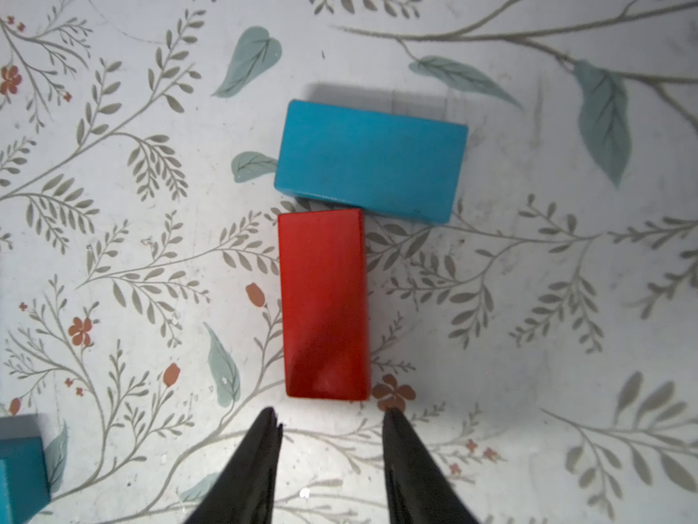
How far would the fingers have to move in a straight line to touch the teal block at (371, 161) in m? Reply in plain English. 0.081 m in a straight line.
how far ahead of the gripper tips is the red block at (324, 303) along its axis
Report lengths in m. Reply in plain English. Close to 0.017 m.
If I want the fingers aimed exactly at the red block at (324, 303), how do I shift them without going forward in m? Reply in plain English. Roughly 0.004 m to the left and 0.032 m up.
